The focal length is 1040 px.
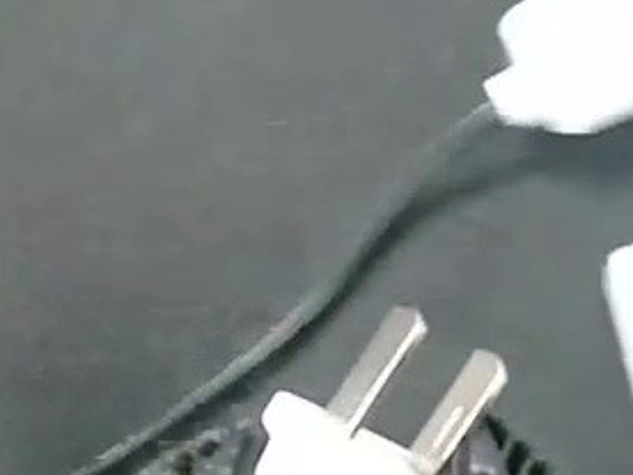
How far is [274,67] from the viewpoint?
0.830 ft

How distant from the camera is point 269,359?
228 mm

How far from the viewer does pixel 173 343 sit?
238mm

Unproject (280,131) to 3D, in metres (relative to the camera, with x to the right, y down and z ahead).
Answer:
(-0.008, -0.024, 0.246)

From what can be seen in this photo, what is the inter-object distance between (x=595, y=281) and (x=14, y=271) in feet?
0.454

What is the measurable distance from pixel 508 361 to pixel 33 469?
11.1 centimetres

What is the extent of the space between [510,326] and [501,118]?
0.155 feet

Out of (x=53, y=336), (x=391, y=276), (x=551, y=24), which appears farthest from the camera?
(x=53, y=336)

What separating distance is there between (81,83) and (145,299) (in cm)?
6.2

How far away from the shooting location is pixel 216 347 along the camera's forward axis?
23.4 cm

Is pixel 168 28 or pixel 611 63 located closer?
pixel 611 63

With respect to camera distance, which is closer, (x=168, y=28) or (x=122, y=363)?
(x=122, y=363)

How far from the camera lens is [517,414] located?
0.206 metres

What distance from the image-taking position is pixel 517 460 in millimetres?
120

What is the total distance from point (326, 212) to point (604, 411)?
7.6 centimetres

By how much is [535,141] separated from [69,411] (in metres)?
0.121

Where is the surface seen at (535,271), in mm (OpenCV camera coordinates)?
(46, 7, 214)

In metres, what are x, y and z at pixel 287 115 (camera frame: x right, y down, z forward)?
(-0.007, -0.028, 0.247)

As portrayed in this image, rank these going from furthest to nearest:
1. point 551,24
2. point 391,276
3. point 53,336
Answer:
point 53,336 > point 391,276 > point 551,24

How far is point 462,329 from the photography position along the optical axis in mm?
216

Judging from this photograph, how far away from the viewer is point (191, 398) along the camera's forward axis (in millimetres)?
231

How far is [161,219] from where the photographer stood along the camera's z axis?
250 millimetres

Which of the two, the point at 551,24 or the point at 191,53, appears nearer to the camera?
the point at 551,24
